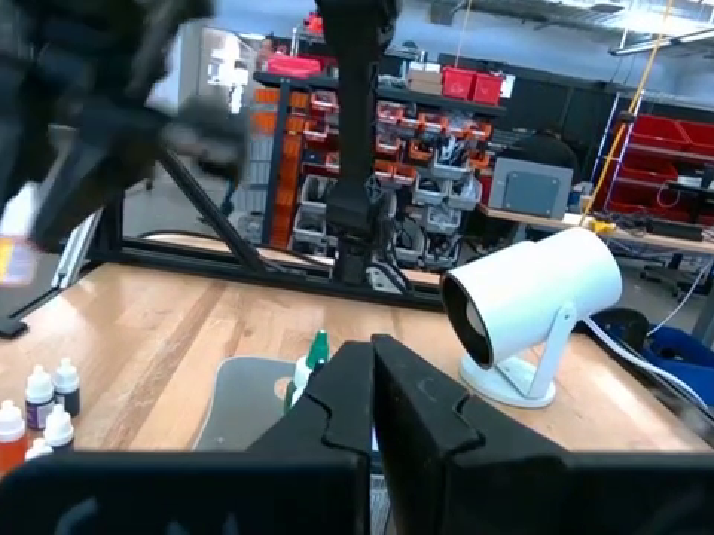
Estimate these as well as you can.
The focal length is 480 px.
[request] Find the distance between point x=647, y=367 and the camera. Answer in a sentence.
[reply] That's 55.0 cm.
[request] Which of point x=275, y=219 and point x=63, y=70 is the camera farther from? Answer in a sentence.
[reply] Point x=275, y=219 lies farther out.
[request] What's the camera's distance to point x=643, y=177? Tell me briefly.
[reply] Around 368.6 cm.
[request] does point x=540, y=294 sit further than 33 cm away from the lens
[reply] yes
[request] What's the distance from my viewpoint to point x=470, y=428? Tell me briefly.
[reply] 6.5 cm.
